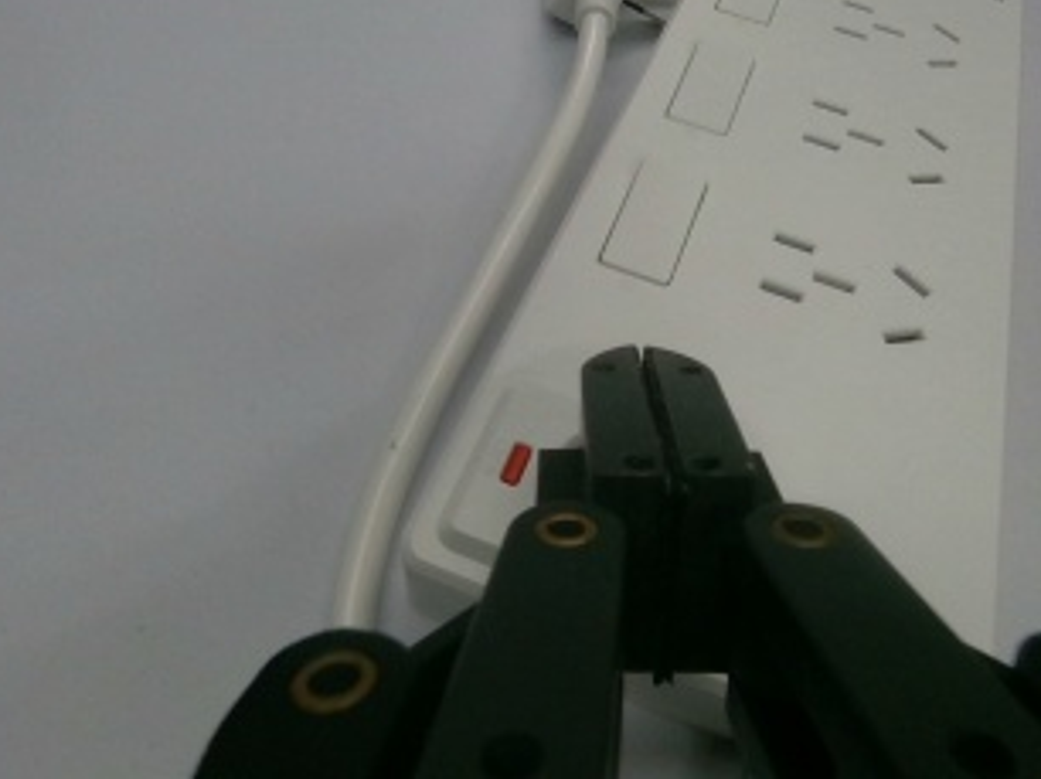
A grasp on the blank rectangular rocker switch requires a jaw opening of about 1.4 cm.
